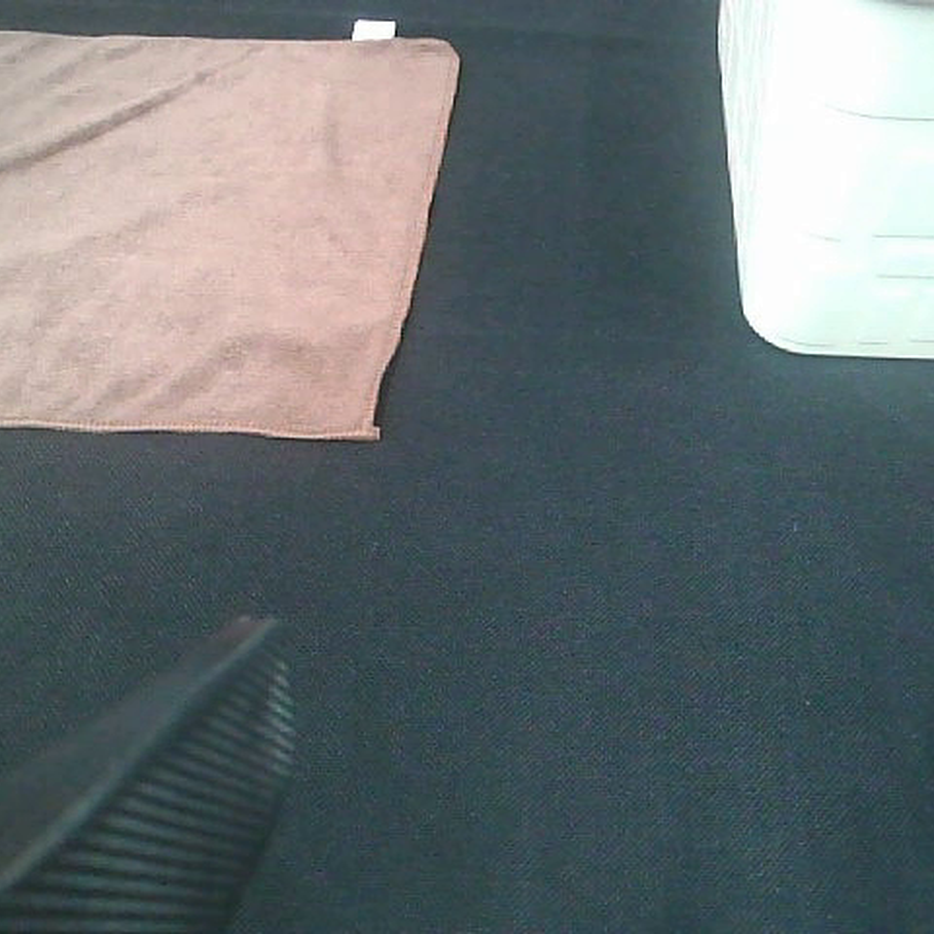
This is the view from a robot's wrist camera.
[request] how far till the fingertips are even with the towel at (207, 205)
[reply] The towel at (207, 205) is 40.3 centimetres ahead.
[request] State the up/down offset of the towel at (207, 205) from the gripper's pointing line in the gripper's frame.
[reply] Shift 0.4 centimetres up to line up.
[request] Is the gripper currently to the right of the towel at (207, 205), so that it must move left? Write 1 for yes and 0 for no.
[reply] 1
